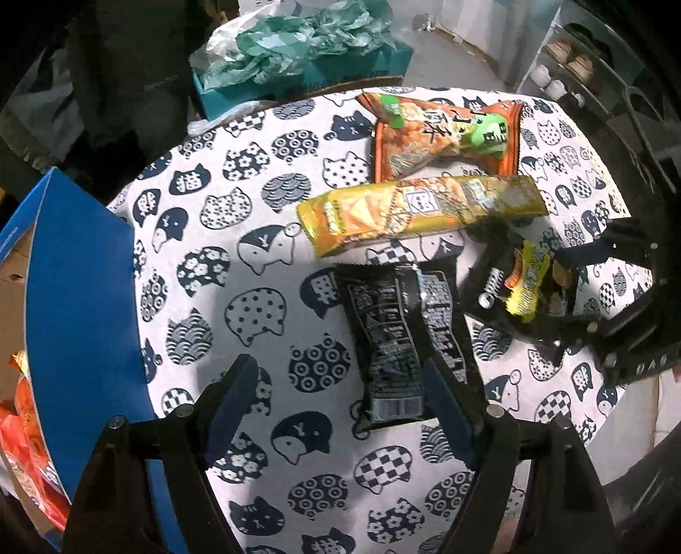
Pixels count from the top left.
closest to cam between the point at [476, 197] and the point at [234, 412]?

the point at [234, 412]

closest to cam between the point at [240, 402] and the point at [155, 135]?

the point at [240, 402]

closest to cam between the point at [423, 440] and the point at [220, 238]?

the point at [423, 440]

please estimate depth for the point at [309, 376]

approx. 161 millimeters

If you measured straight from the point at [220, 238] to the point at [476, 197] with a ruler, what would you get?

approx. 199 millimeters

